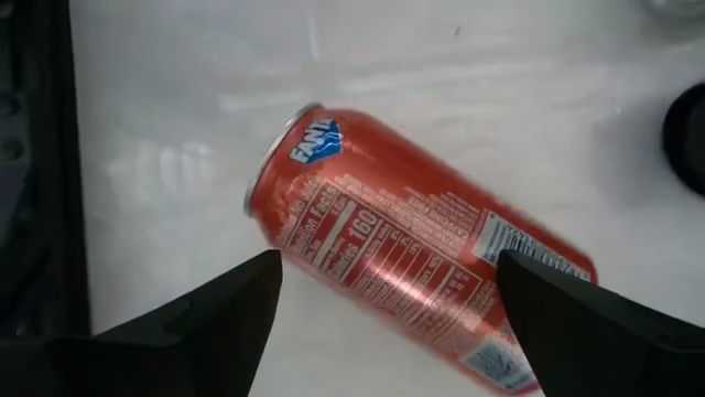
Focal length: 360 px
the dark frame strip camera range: 17.8 cm.
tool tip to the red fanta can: 1.0 cm.
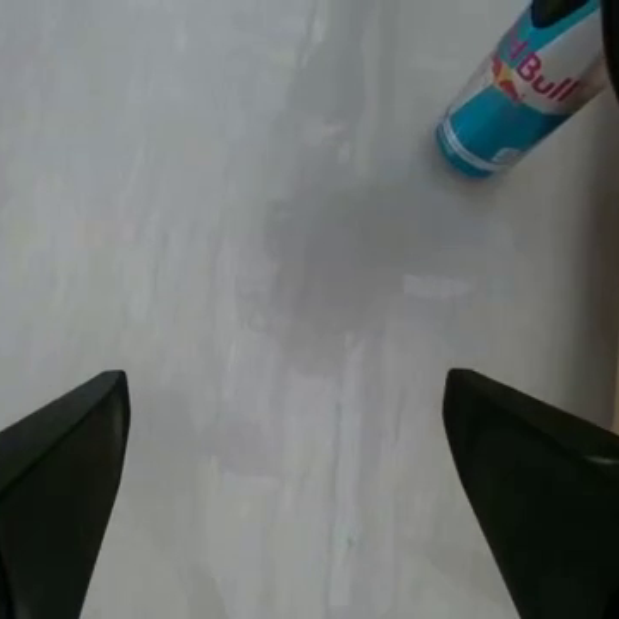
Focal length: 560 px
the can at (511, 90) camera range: 26.8 cm.
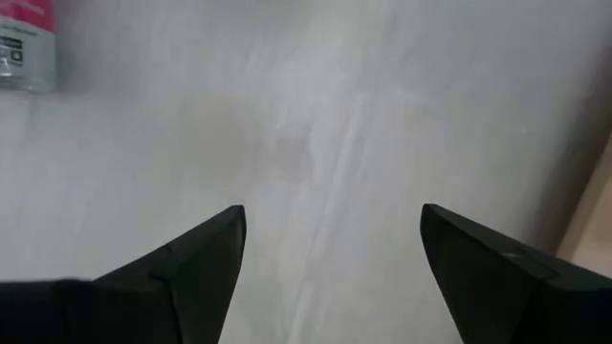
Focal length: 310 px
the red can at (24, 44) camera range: 14.3 cm.
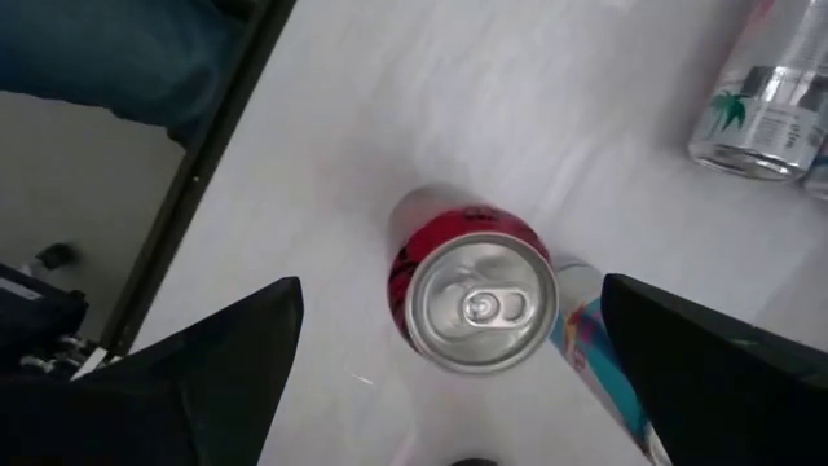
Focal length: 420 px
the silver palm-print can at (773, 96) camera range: 21.9 cm.
